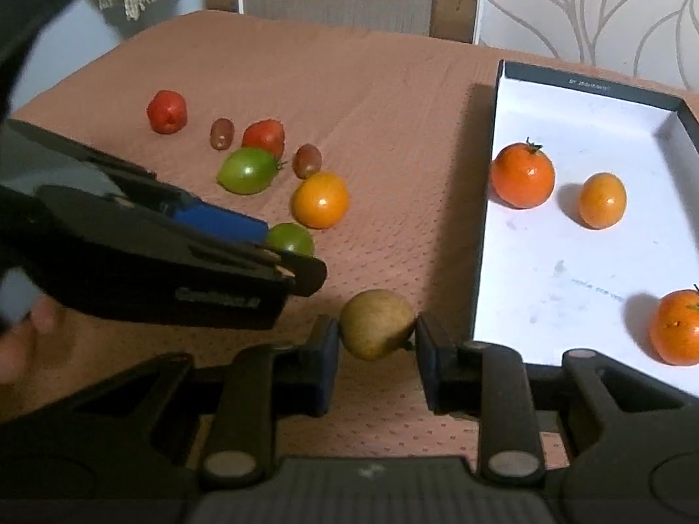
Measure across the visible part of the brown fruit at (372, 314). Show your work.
Actual size ≈ 2.1 cm
Edges: (361, 292), (391, 353)
Size in the image = √((391 - 361)² + (353 - 292)²) = 68 px
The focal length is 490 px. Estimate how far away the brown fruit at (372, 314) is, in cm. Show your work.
Depth = focal length · actual size / size in the image = 490 · 2.1 / 68 = 15.1 cm
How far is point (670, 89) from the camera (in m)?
0.489
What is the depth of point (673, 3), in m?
0.510
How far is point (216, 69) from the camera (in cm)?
45.8
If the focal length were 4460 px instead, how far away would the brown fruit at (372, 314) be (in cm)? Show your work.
Depth = focal length · actual size / size in the image = 4460 · 2.1 / 68 = 137.7 cm
